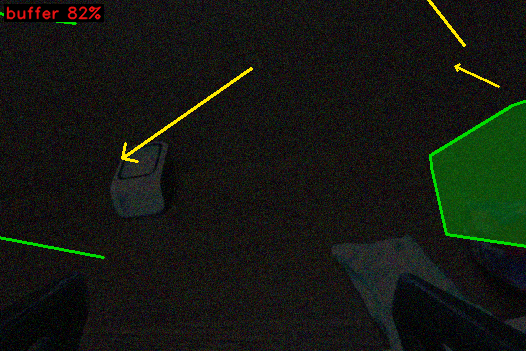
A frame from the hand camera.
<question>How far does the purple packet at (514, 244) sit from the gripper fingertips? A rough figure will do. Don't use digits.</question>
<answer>Twenty-four centimetres.</answer>
